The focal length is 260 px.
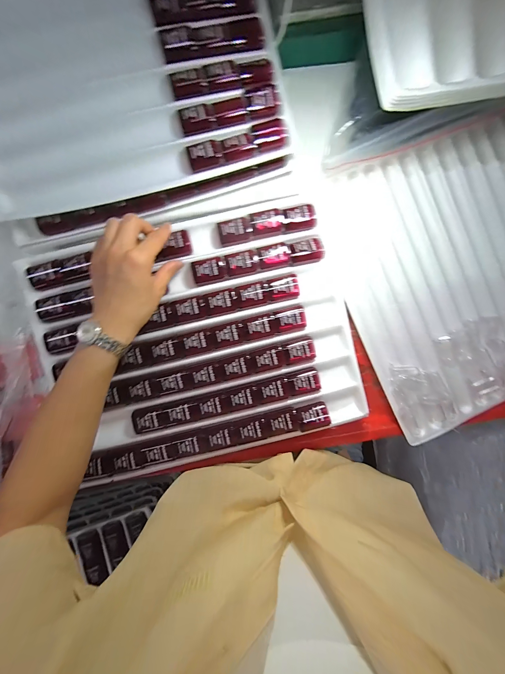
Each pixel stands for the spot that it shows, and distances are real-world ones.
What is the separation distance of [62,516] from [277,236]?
0.394m

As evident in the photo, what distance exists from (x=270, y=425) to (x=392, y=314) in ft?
0.765

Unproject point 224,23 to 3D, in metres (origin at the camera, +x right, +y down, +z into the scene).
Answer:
(-0.035, -0.383, 0.322)

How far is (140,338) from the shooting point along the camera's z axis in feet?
1.074

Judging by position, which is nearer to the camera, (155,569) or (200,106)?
(155,569)

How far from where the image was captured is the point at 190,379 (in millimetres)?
333

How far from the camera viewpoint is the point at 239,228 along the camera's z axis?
333mm

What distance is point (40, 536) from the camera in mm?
229

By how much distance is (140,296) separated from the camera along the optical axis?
0.924ft

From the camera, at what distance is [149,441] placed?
1.108 ft

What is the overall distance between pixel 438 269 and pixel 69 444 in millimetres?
514

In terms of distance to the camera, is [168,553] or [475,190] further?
[475,190]

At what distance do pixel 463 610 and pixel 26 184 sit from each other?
1.980 ft

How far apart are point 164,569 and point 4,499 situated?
16.2 cm

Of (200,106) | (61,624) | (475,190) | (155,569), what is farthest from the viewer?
(475,190)

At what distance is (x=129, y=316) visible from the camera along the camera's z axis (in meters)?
0.275

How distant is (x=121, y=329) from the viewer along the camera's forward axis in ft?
0.894

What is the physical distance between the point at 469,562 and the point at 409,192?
2.441 feet

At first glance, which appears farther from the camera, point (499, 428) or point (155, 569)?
point (499, 428)

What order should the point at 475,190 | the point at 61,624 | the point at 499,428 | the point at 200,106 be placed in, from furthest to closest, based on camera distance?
the point at 499,428, the point at 475,190, the point at 200,106, the point at 61,624

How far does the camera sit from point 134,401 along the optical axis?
1.109 feet

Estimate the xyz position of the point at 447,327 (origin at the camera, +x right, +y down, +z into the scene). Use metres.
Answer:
(0.284, -0.013, 0.384)

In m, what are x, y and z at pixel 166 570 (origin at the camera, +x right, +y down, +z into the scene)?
(-0.074, 0.201, 0.227)
